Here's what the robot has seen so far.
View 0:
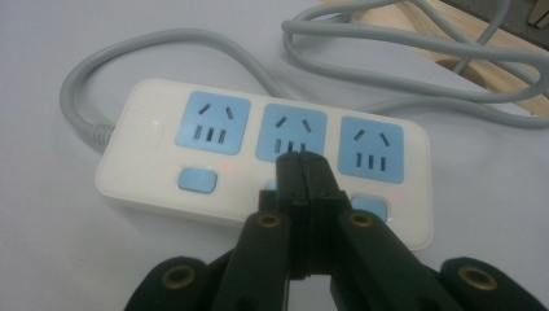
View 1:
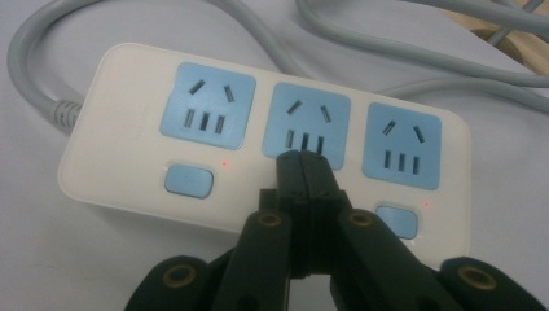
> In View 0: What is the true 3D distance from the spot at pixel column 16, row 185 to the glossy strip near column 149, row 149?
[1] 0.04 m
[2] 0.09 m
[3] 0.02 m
2
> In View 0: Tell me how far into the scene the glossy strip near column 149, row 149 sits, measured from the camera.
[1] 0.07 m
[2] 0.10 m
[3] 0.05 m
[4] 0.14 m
4
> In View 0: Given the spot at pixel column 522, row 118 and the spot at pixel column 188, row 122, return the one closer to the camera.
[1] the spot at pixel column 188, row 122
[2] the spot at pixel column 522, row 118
1
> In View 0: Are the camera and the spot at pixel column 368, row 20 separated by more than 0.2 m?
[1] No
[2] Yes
2
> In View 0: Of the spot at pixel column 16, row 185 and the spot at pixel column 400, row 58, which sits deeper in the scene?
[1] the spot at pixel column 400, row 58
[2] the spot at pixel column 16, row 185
1
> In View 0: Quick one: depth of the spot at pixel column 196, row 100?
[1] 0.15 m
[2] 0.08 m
1
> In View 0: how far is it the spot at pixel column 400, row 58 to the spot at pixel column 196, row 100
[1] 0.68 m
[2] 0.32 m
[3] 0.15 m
3
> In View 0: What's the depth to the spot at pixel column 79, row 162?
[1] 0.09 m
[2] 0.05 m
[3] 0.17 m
3
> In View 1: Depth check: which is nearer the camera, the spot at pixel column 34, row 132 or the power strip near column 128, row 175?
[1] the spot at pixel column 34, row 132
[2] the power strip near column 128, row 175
2
